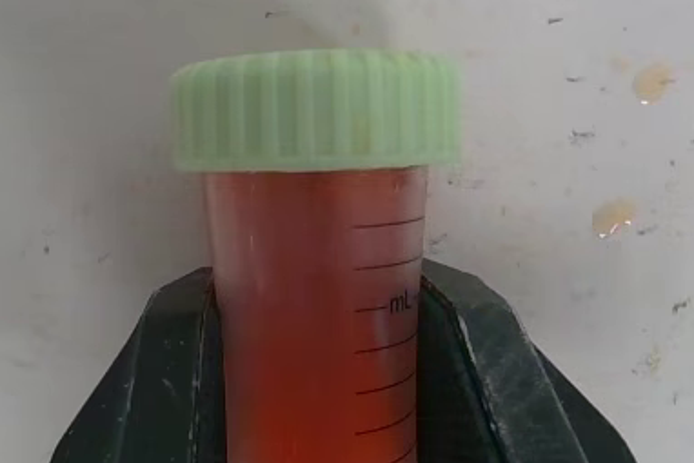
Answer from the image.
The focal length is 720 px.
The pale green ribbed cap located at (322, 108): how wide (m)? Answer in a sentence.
The true width of the pale green ribbed cap located at (322, 108) is 0.012 m.
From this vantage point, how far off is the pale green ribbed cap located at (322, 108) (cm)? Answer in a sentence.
The pale green ribbed cap located at (322, 108) has a depth from the camera of 7.2 cm.
